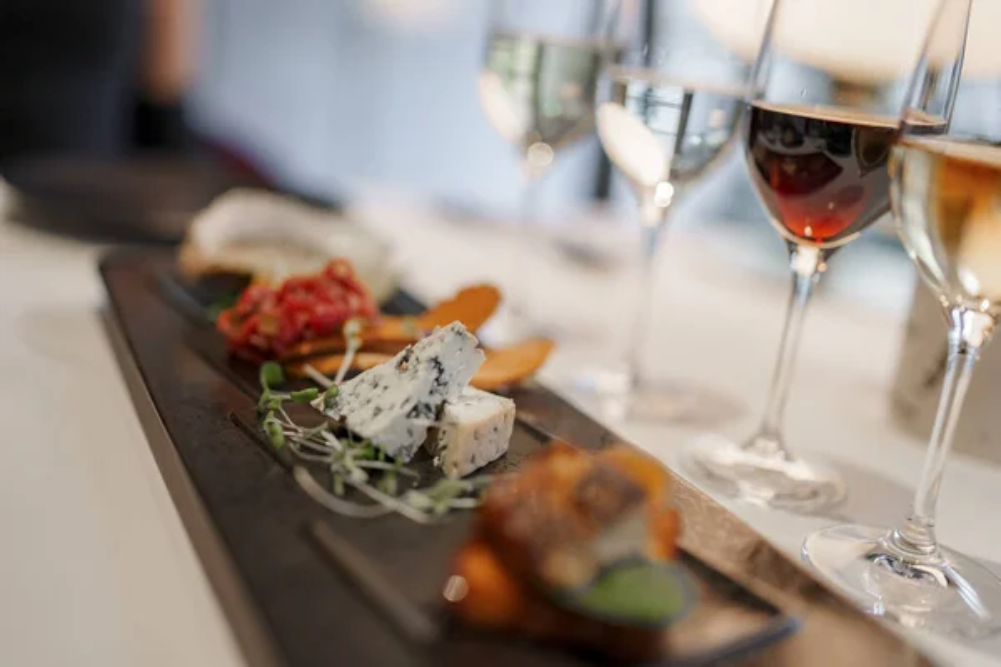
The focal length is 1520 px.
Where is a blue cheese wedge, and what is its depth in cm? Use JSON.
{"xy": [407, 391], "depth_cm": 48.2}
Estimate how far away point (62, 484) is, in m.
0.49
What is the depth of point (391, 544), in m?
0.43
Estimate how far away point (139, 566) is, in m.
0.45
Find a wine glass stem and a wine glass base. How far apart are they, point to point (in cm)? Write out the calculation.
Wine glass stem: pixel (945, 432), depth ≈ 47.8 cm
Wine glass base: pixel (656, 401), depth ≈ 65.7 cm
Offset across the image ≈ 7.2 cm
Depth offset = 65.7 - 47.8 = 17.9 cm
Straight-line distance = √(offset across the image² + depth offset²) = √(7.2² + 17.9²) = 19.3 cm
